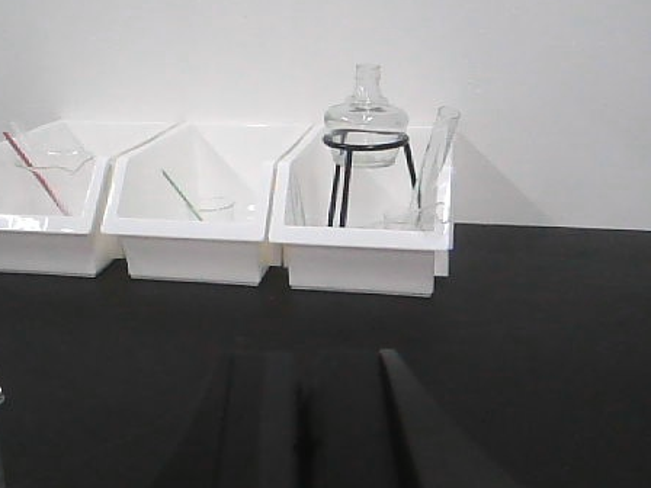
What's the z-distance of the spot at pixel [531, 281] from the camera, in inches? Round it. 27 in
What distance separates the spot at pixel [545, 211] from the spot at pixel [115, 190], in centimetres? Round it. 47 cm
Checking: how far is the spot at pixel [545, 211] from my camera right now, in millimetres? 817 mm
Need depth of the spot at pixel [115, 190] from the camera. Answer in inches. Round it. 26 in
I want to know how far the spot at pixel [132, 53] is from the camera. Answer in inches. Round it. 33 in
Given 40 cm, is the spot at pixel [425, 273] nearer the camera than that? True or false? false
